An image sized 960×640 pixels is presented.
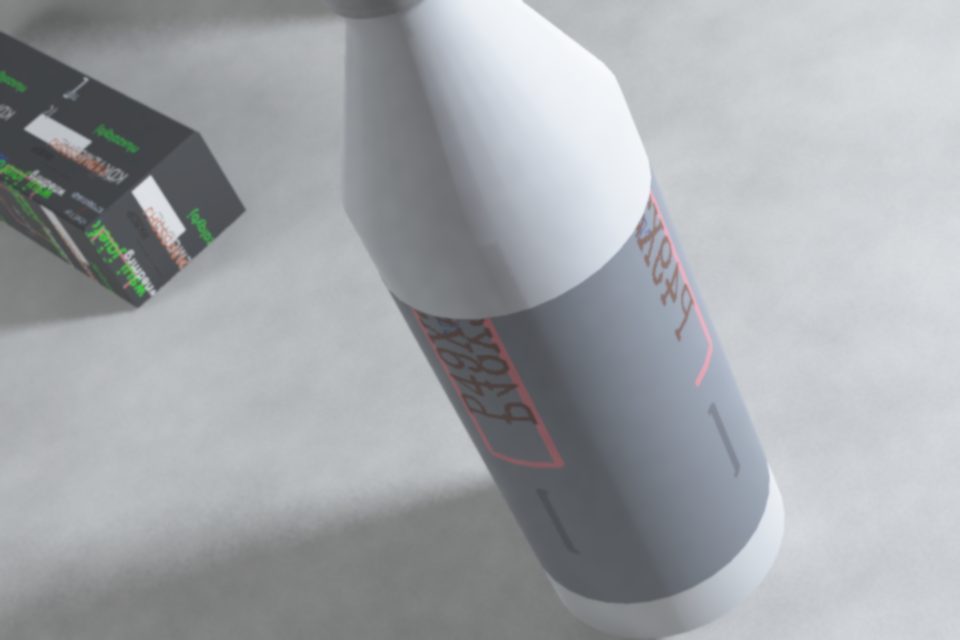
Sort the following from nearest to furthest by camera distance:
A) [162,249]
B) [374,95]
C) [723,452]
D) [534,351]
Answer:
[374,95] < [534,351] < [723,452] < [162,249]

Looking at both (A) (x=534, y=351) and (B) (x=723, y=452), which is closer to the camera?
(A) (x=534, y=351)

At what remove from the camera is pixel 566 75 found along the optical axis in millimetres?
372

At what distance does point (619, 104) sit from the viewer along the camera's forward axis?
1.254 feet

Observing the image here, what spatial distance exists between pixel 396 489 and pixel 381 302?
0.243 feet

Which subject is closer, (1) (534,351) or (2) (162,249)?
(1) (534,351)

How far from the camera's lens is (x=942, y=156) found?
0.537 meters

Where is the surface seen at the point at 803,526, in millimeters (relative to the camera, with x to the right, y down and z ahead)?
(78, 50, 469)

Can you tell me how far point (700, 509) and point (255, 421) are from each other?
17.1cm

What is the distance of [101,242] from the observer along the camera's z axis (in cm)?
59.6

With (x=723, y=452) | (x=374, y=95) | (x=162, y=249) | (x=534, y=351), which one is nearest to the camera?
(x=374, y=95)

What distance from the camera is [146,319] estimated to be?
611 millimetres

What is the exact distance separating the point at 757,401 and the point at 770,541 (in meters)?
0.050

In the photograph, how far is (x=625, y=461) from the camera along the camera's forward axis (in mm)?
417

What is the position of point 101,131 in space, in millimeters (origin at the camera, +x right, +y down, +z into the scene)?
(-122, -61, 624)

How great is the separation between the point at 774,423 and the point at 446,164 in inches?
6.38

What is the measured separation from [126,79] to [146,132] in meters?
0.101

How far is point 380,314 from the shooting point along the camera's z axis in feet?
1.883

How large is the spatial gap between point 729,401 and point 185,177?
237 mm

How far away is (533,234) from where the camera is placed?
1.215ft

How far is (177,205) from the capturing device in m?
0.610

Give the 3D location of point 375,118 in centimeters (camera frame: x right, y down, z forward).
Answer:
(-2.0, -3.8, 36.7)

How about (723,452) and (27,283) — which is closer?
(723,452)
